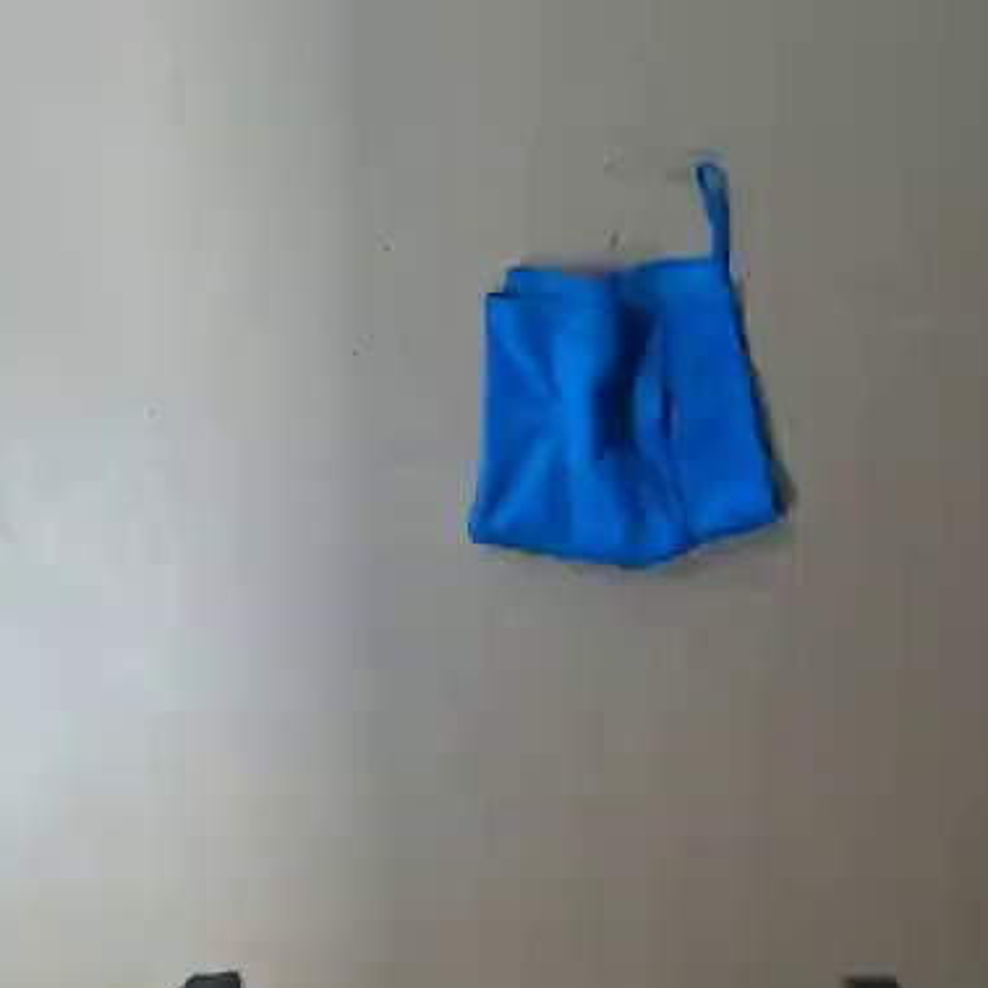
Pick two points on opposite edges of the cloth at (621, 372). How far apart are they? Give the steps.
Real size ≈ 13.8 cm
Edges: (484, 394), (745, 353)
Size in the image = sqrt((745 - 484)^2 + (394 - 353)^2) = 264 px
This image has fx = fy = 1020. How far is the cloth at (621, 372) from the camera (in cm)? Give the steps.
Distance from the camera = focal length * real size / size in the image = 1020 * 13.8 / 264 = 53.3 cm
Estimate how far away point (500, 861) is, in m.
0.61
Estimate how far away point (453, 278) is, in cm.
52.4
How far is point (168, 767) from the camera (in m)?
0.59
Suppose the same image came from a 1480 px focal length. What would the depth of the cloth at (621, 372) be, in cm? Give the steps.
Distance from the camera = focal length * real size / size in the image = 1480 * 13.8 / 264 = 77.4 cm
